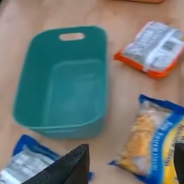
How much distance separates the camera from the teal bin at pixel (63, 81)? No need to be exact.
0.44 m
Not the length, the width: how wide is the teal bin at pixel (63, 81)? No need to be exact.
0.16 m
